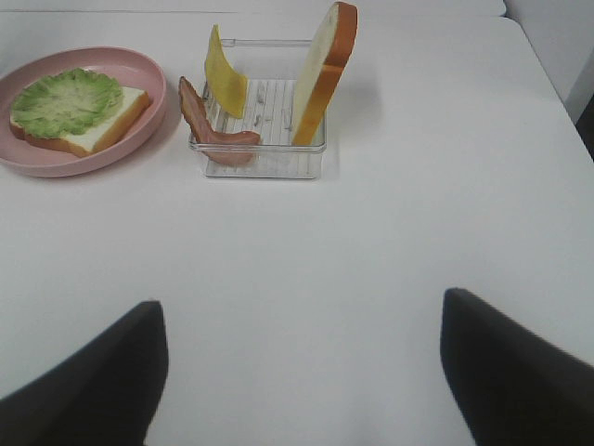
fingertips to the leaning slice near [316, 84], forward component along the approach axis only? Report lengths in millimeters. 349 mm along the approach axis.
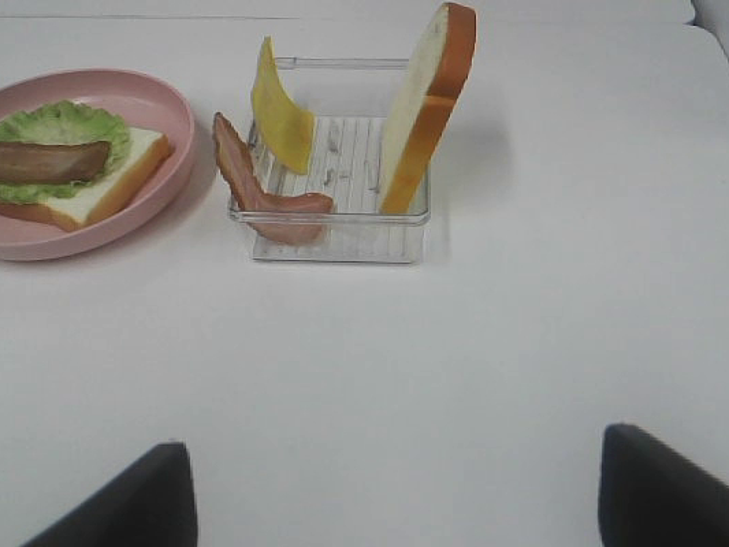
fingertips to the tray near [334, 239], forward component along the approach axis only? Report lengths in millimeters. 348 mm along the approach axis.
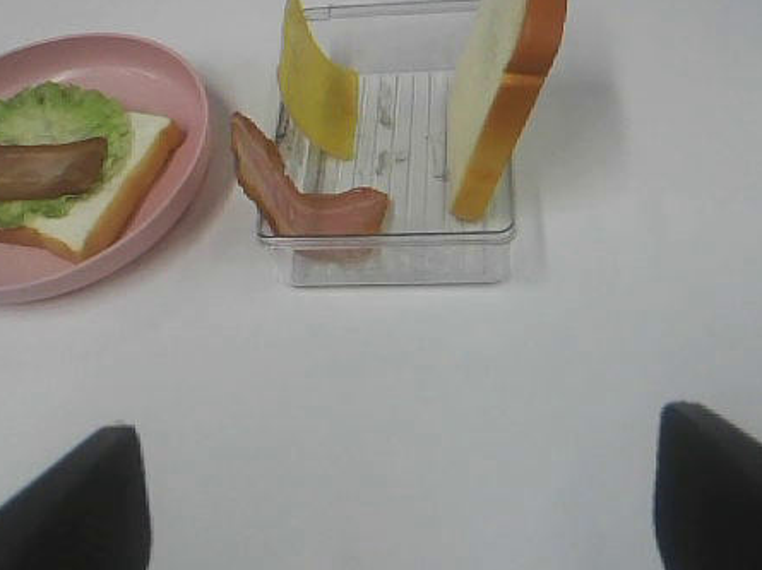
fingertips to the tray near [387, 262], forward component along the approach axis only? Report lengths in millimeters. 314 mm along the approach axis.
